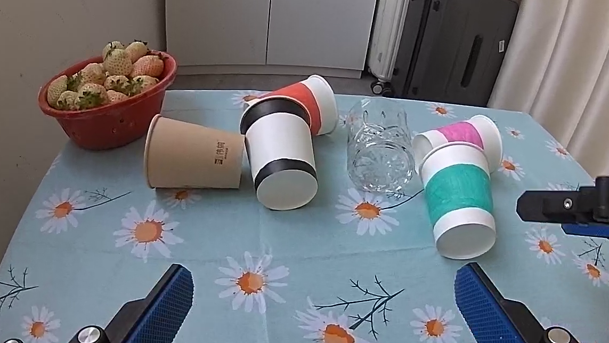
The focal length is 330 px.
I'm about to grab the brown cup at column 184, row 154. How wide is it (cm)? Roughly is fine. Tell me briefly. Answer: Probably around 6 cm.
